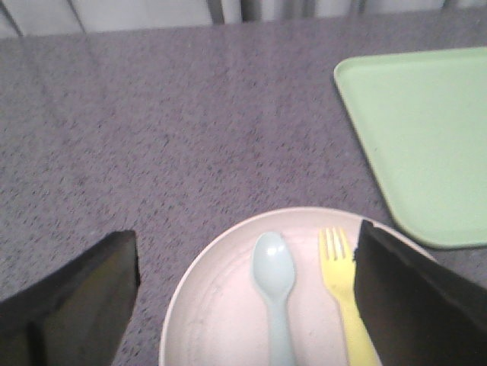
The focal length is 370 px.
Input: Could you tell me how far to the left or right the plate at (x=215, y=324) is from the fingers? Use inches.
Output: 0.7 in to the left.
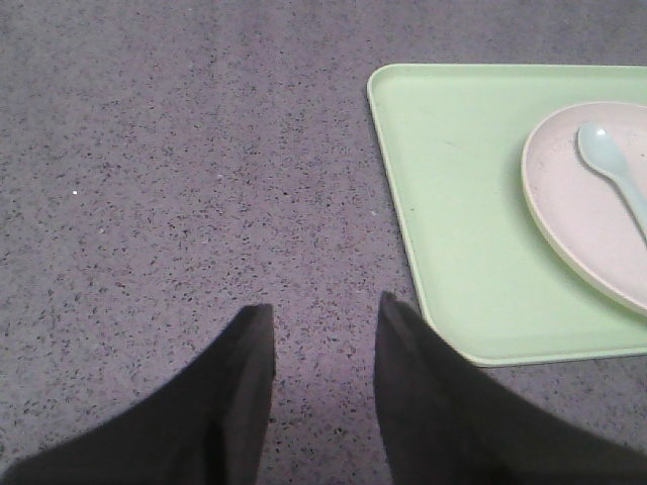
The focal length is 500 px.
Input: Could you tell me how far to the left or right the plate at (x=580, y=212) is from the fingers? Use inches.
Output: 7.4 in to the right.
